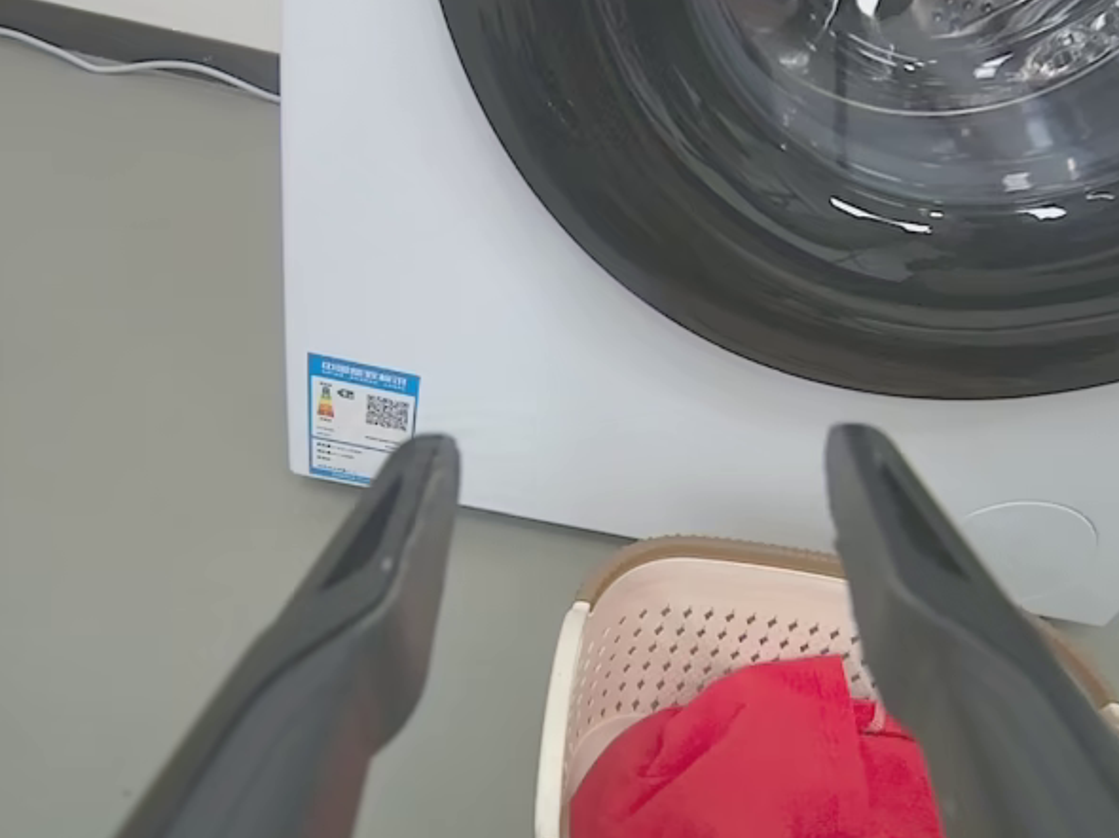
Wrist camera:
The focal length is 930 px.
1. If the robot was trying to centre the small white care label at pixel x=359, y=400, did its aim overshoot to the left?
no
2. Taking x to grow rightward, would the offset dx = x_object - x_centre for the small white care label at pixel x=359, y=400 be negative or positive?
negative
